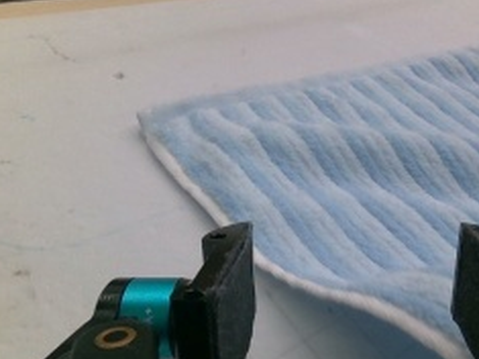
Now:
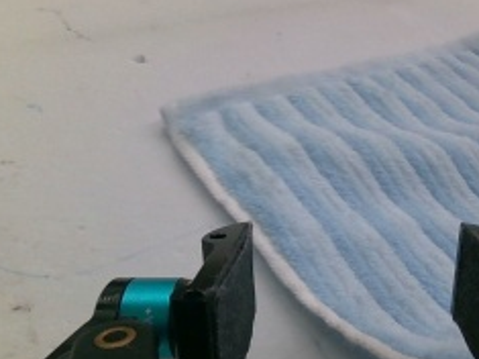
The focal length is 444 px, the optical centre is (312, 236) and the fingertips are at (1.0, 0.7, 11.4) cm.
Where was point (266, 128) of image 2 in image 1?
[226, 124]
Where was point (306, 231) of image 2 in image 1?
[258, 207]
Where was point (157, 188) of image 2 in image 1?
[134, 179]
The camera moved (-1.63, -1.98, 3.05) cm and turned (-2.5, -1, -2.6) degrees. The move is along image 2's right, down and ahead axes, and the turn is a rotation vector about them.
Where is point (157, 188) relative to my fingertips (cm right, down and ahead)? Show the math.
In image 1: (134, 179)
Lens distortion: small
Without the rotation = (134, 179) rotated by (2.5, 1, 2.6) degrees = (145, 152)
Parallax in y = 152 - 188 = -36 px
Pixels from centre = 152 - 236 = -84 px
Depth = (focal length * move down - pixels from centre * move ahead) / parallax = (444 * (-1.98) - (-84) * 3.05) / (-36) = (-879.12 - (-256.2)) / (-36) = -622.92 / (-36) = 17.3 cm
Right of the camera = (x - centre x) * depth / focal length = (157 - 312) * 17.3 / 444 = -6.0 cm
Down from the camera = (y - centre y) * depth / focal length = (188 - 236) * 17.3 / 444 = -1.9 cm
From the fingertips = (right, down, depth) - fingertips = (-6.0, -1.9, 17.3) - (1.0, 0.7, 11.4) = (-7.0, -2.6, 5.9) cm
Between the fingers? no
